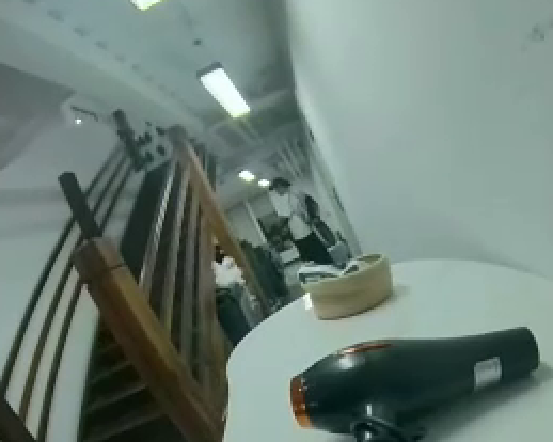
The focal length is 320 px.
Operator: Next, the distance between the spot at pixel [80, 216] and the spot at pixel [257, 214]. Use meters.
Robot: The vector from the spot at pixel [80, 216] to the spot at pixel [257, 214] has a length of 2.18 m.
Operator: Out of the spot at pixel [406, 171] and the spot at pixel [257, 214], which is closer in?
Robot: In the comparison between the spot at pixel [406, 171] and the spot at pixel [257, 214], the closer to the camera is the spot at pixel [406, 171].
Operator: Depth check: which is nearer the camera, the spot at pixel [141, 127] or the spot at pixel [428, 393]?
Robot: Of the spot at pixel [141, 127] and the spot at pixel [428, 393], the camera is closer to the spot at pixel [428, 393].
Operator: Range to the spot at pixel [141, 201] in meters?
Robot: The z-distance from the camera to the spot at pixel [141, 201] is 4.41 m.
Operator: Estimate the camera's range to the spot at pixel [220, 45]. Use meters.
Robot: From the viewpoint of this photo, the spot at pixel [220, 45] is 2.67 m away.
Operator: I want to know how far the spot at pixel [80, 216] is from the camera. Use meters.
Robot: The spot at pixel [80, 216] has a depth from the camera of 3.38 m.
